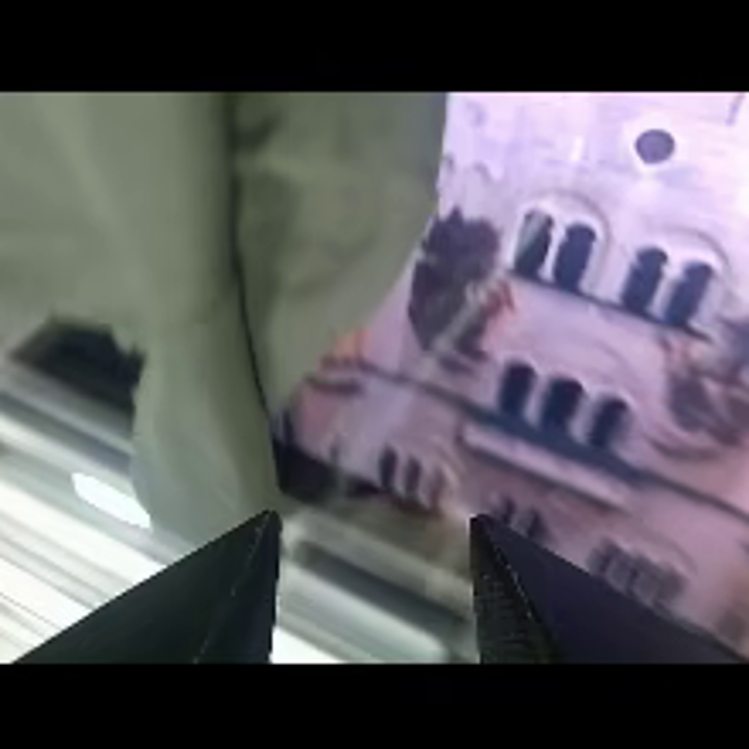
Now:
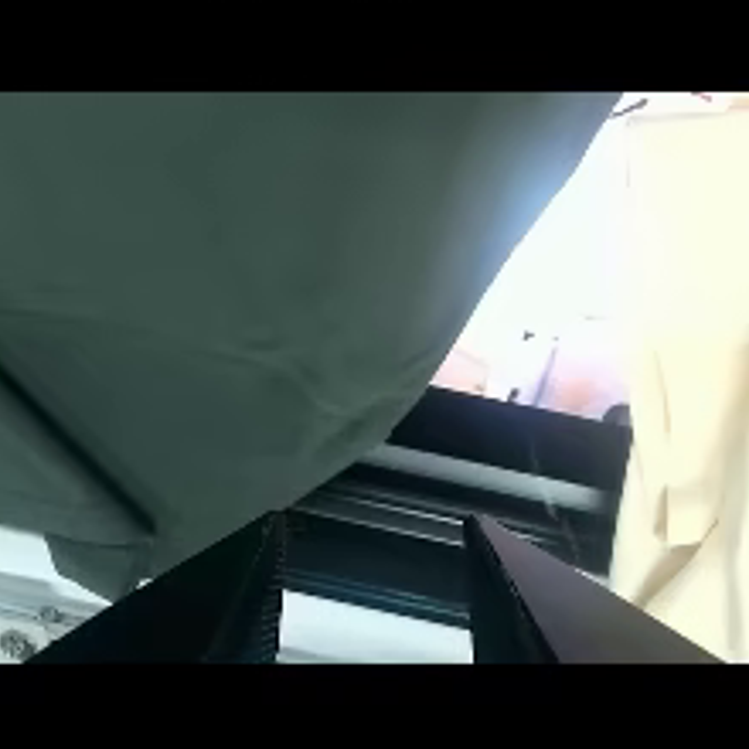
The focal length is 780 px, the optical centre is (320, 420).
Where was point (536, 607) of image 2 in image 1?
on the gripper
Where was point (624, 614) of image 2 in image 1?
on the gripper
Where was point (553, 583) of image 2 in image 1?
on the gripper
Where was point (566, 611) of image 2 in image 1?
on the gripper
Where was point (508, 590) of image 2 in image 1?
on the gripper
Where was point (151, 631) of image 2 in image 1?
on the gripper
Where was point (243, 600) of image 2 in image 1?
on the gripper
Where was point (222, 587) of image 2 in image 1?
on the gripper
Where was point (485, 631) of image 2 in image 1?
on the gripper
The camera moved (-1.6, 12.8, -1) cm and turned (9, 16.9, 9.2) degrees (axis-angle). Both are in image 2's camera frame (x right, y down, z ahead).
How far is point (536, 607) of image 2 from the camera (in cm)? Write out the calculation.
In image 1: it moves with the camera, so can't triangulate
Estimated depth ~ 12.4 cm
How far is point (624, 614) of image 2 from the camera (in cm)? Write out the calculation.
In image 1: it moves with the camera, so can't triangulate
Estimated depth ~ 11.6 cm
